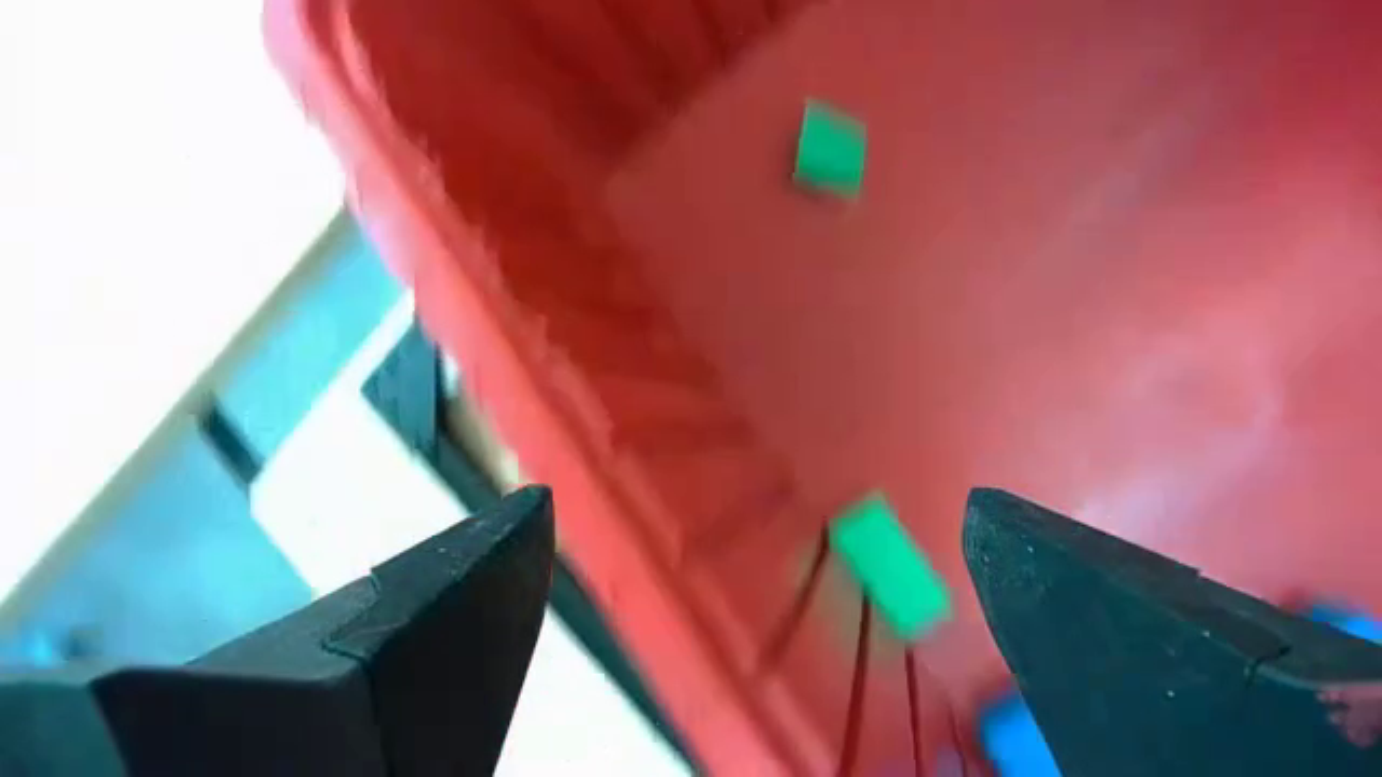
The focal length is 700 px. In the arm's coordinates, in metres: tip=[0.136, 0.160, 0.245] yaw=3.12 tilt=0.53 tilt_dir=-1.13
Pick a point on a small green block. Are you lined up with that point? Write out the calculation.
Small green block: pixel (832, 141)
Where the gripper would land: (846, 489)
Gap right in the picture ≈ -0.002 m
Gap up in the picture ≈ 0.176 m
Picture right, in the arm's axes = (cos(yaw), sin(yaw)) = (cos(3.12), sin(3.12)) = (-1.000, 0.022)
Picture up, in the arm's axes = (-sin(yaw), cos(yaw)) = (-0.022, -1.000)
Move = gap right × picture right + gap up × picture up = -0.002 × (-1.000, 0.022) + 0.176 × (-0.022, -1.000) = (-0.002, -0.176) m
Target = tip + move = (0.136, 0.160) + (-0.002, -0.176) = (0.134, -0.016) m
Length of the move = √((-0.002)² + (-0.176)²) = 0.176 m
Lined up (within 0.02 m)? 0.176 ≥ 0.02, so no
